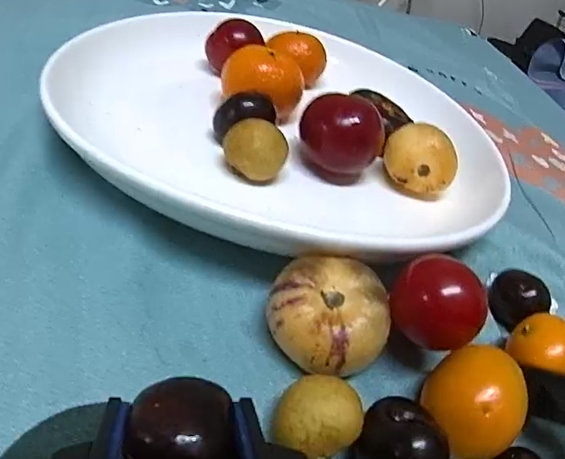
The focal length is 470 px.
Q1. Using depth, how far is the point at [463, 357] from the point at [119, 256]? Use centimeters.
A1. 12.2 centimeters

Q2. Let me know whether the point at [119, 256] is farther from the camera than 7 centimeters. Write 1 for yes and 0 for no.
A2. 1

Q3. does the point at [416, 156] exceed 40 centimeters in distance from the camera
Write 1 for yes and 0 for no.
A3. 0

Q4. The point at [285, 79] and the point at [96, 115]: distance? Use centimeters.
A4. 10.0 centimeters

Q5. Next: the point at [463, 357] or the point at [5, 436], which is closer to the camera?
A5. the point at [5, 436]

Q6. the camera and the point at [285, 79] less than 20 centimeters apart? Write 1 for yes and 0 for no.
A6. 0

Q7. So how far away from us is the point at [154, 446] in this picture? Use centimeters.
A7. 9.4 centimeters

